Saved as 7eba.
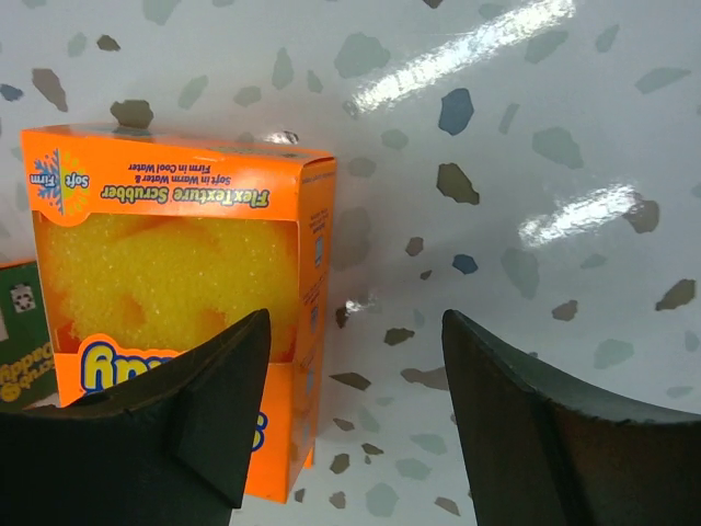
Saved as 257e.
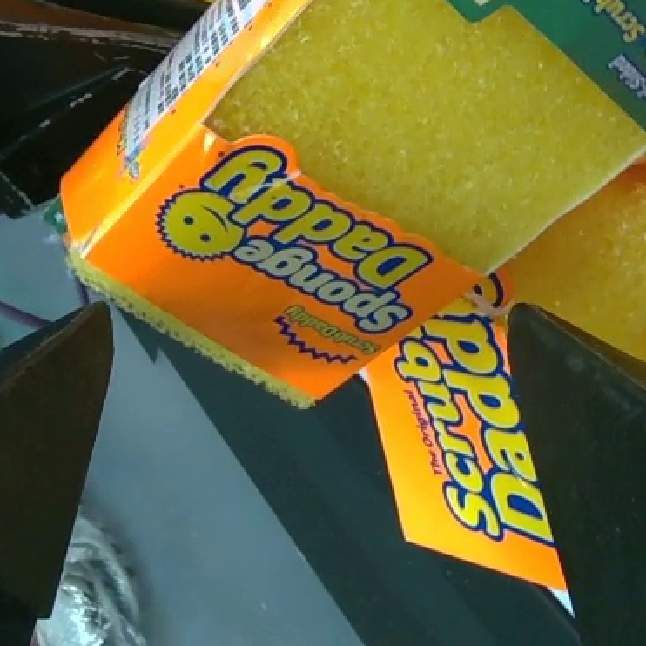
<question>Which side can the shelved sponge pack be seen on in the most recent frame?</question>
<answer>right</answer>
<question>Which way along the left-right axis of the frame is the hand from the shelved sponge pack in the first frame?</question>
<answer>right</answer>
